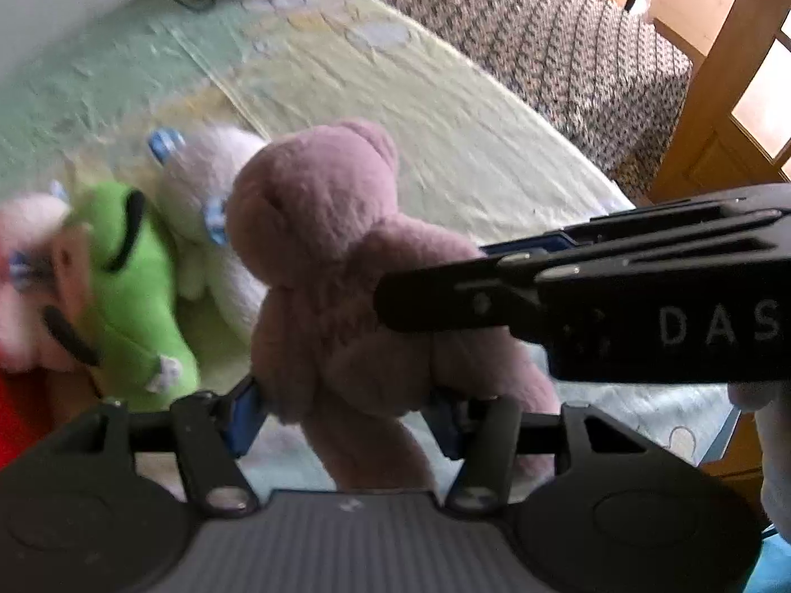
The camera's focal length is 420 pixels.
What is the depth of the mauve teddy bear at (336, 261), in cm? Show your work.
Physical size ~ 9.1 cm
Edge pixels: (271, 143), (418, 410)
Apparent size = sqrt((418 - 271)**2 + (410 - 143)**2) = 305 px
Depth = focal length * physical size / apparent size = 420 * 9.1 / 305 = 12.5 cm
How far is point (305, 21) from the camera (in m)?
0.385
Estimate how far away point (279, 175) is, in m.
0.114
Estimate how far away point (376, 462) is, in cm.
12.1
